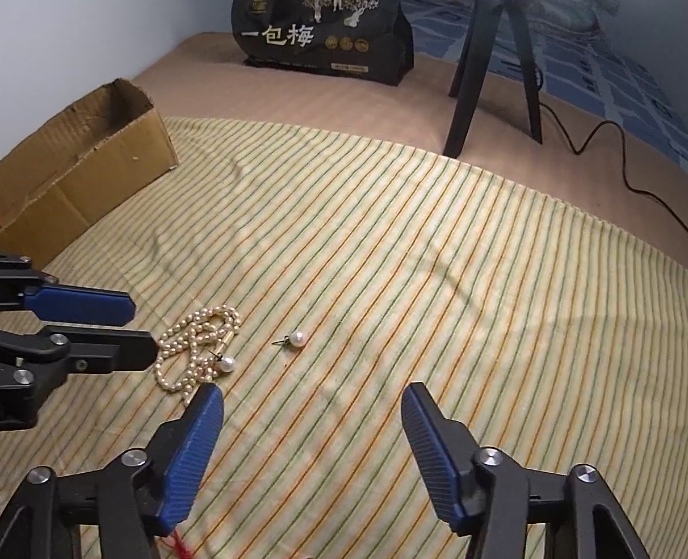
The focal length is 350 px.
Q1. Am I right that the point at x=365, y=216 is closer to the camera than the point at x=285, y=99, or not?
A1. Yes

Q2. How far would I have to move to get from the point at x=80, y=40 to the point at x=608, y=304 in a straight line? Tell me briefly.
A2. As the crow flies, the point at x=80, y=40 to the point at x=608, y=304 is 72.3 cm.

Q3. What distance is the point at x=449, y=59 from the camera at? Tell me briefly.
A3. The range from the camera to the point at x=449, y=59 is 45.1 cm.

